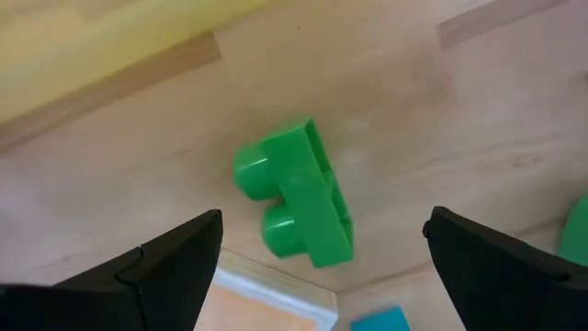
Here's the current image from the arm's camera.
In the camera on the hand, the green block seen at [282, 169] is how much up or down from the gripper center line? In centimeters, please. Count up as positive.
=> 1.4
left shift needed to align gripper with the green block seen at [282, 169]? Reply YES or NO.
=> YES
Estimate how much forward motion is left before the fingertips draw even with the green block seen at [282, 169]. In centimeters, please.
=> 1.5
